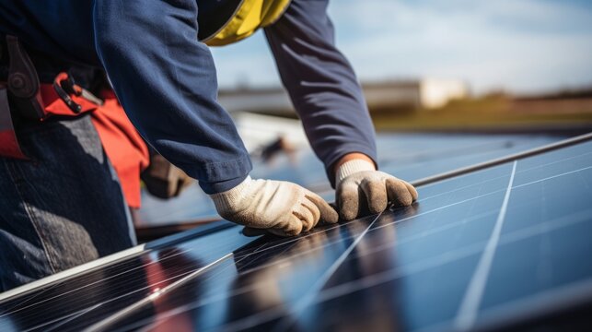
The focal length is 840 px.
please estimate depth for the jacket cuff at (342, 153)
Answer in centimetres. Leave out the unit. Answer: 142.9
Work out how far the white work glove at (273, 207) is from the camera's viewpoint. Answer in centimetres. Leave out the unit. Answer: 119.5
Between point (315, 111) and the white glove cuff at (230, 196), what's closest to the camera? Answer: white glove cuff at (230, 196)
What is the distance between the white work glove at (273, 207) and the jacket cuff at (342, 153), measured point to point (centimetres)? Leave out the unit. Answer: 27.2
